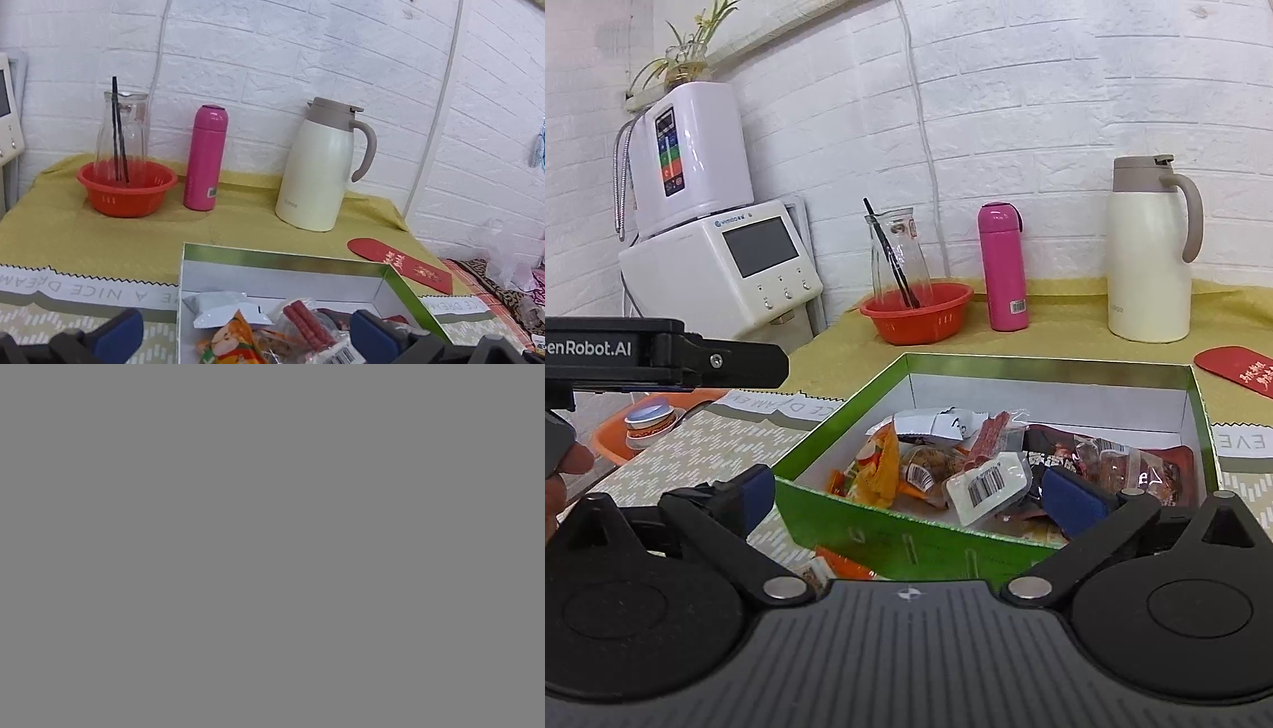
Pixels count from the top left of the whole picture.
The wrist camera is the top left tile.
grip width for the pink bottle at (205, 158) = 62mm
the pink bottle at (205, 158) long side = 198mm
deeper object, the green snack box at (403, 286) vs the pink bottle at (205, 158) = the pink bottle
